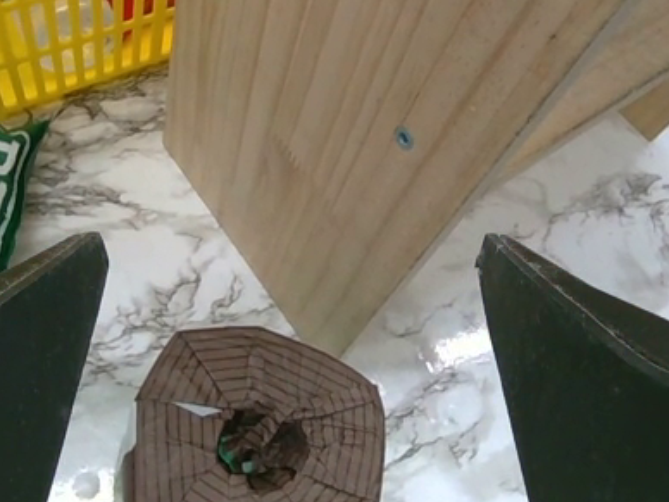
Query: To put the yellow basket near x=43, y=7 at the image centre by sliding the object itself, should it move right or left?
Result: right
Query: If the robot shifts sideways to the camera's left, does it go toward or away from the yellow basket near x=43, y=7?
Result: toward
